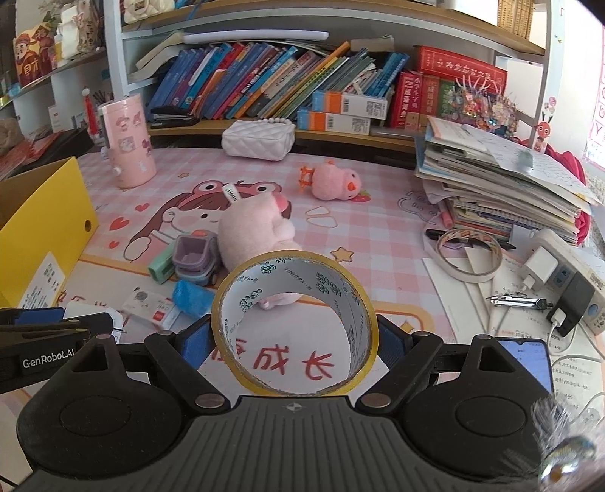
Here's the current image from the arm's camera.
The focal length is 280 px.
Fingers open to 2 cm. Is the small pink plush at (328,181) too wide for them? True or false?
true
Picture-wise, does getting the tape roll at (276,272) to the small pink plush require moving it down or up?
up
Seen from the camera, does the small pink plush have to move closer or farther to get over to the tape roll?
closer
